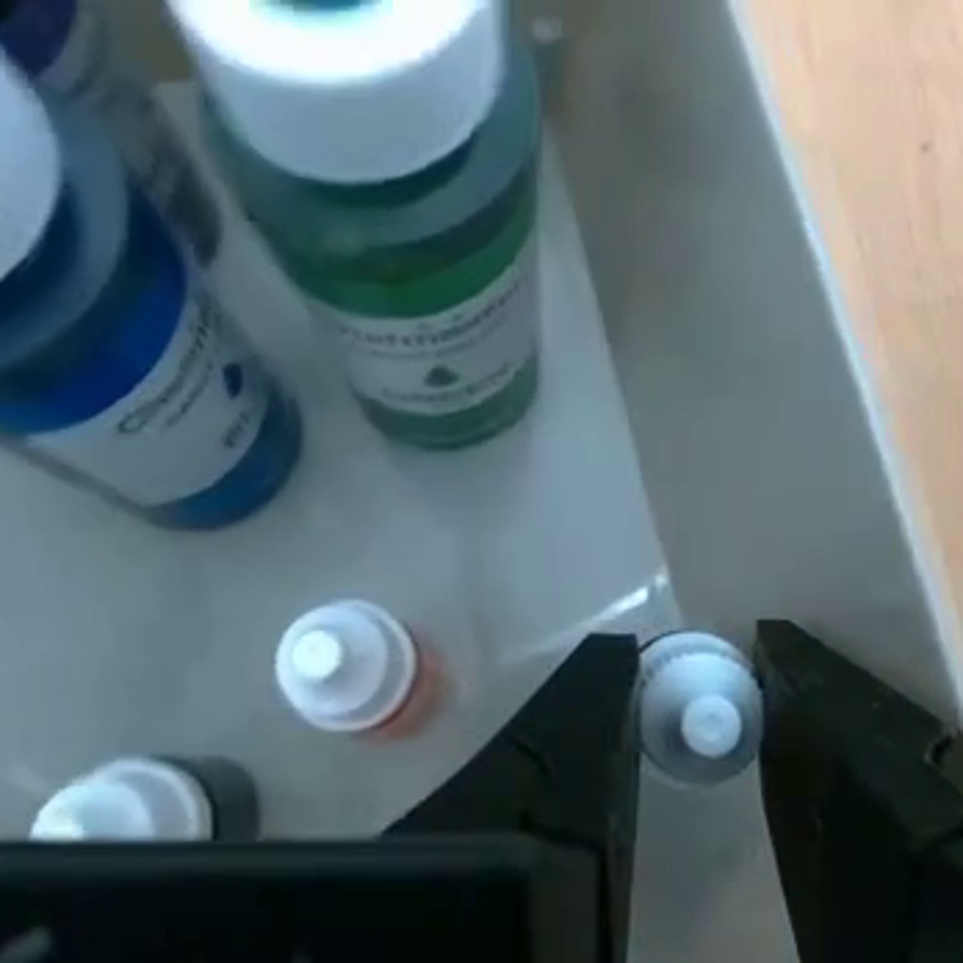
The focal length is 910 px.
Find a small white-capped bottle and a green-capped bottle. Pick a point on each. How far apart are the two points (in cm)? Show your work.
Small white-capped bottle: pixel (698, 687), depth ~ 9.3 cm
Green-capped bottle: pixel (372, 123), depth ~ 7.7 cm
Offset in the image plane ~ 5.9 cm
Depth offset = 9.3 - 7.7 = 1.6 cm
Distance = sqrt(offset in the image plane**2 + depth offset**2) = sqrt(5.9**2 + 1.6**2) = 6.1 cm
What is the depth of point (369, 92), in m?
0.074
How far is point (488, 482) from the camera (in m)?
0.162
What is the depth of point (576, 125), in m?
0.164
